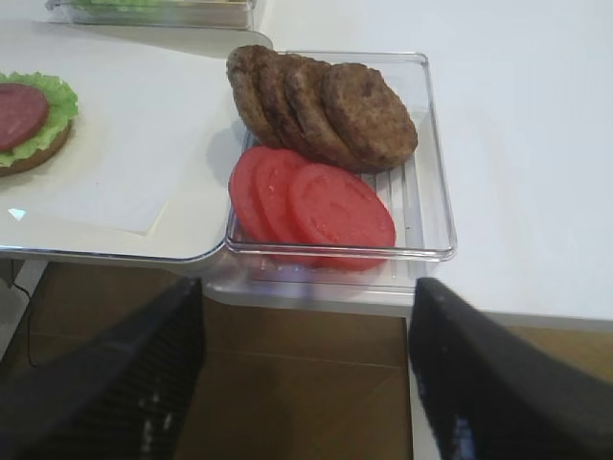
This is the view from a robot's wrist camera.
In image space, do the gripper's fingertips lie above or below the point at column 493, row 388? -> above
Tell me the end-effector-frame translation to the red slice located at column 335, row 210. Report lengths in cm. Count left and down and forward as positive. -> -2, 4, 18
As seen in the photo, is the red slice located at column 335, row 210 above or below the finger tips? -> above
